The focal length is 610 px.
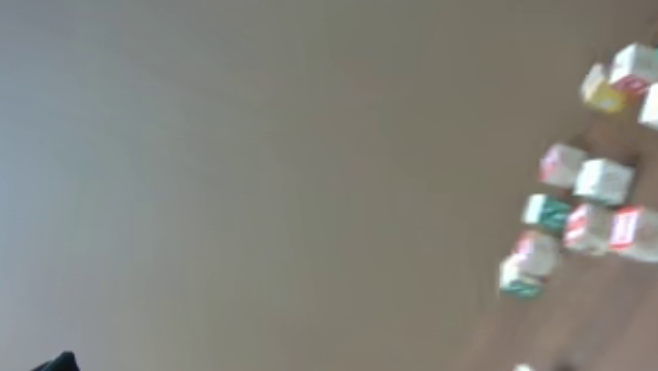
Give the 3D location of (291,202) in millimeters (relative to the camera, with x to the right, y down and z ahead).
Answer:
(-39, 18, 671)

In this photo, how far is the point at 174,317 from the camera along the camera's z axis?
76.6cm

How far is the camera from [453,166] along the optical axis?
631mm

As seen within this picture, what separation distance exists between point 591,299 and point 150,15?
47.1 cm

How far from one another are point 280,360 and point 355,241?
21.0cm

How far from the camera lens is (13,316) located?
794 mm

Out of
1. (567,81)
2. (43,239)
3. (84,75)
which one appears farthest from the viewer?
(43,239)

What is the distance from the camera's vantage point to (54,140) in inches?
26.05

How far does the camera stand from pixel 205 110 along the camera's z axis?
0.627m

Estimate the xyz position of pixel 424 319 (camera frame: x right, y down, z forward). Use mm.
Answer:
(118, 164, 739)

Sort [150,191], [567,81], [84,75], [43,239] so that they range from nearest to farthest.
[567,81] → [84,75] → [150,191] → [43,239]

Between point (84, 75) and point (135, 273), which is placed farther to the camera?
point (135, 273)

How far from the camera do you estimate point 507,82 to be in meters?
0.580

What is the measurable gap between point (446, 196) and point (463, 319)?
0.580 ft

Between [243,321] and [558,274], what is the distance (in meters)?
0.391

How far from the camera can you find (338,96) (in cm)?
60.5

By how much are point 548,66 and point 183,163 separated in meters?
0.389

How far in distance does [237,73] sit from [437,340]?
407mm

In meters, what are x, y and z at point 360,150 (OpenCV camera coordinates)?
(0.034, -0.037, 0.632)

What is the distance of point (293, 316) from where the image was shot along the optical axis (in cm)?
75.0

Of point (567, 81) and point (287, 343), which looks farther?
point (287, 343)

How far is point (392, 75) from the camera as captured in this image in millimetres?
589

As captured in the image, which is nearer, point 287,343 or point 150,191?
point 150,191
